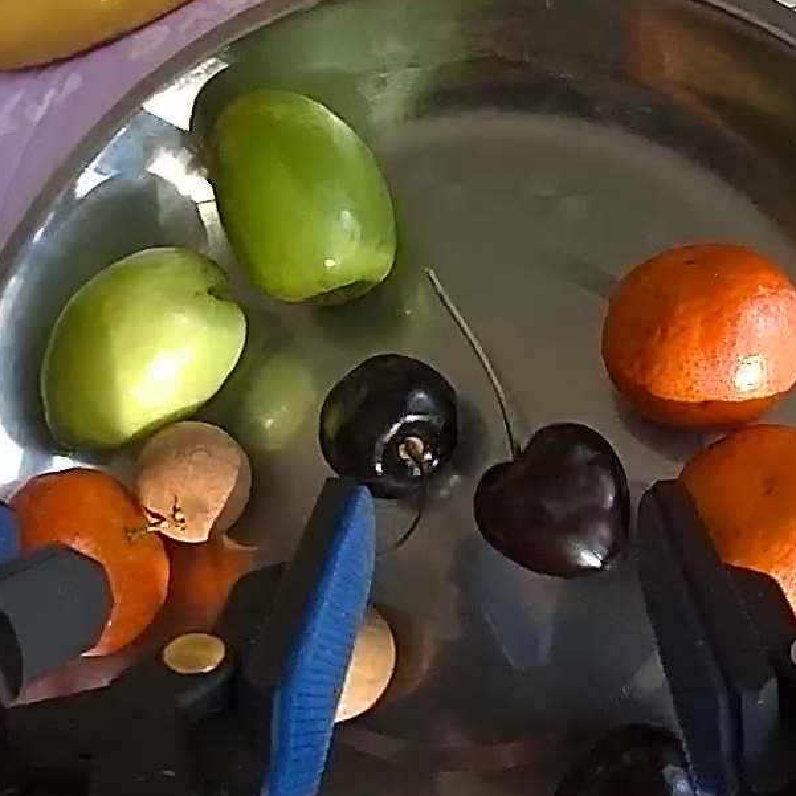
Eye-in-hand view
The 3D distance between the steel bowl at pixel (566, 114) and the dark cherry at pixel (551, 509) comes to 9.5cm.
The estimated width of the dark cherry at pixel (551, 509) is 2.6cm.
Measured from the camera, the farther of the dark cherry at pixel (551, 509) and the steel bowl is the steel bowl.
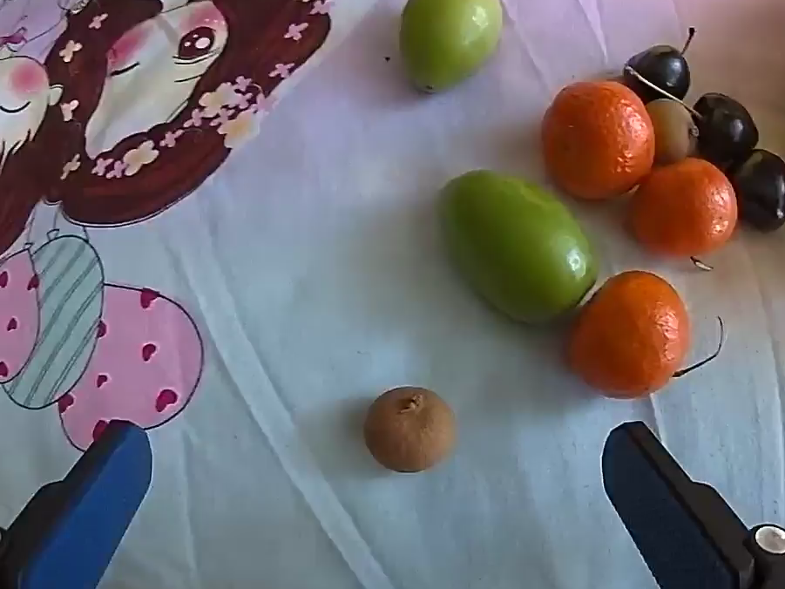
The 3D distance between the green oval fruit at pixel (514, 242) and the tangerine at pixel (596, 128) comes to 4.8cm.
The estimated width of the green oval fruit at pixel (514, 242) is 3.6cm.
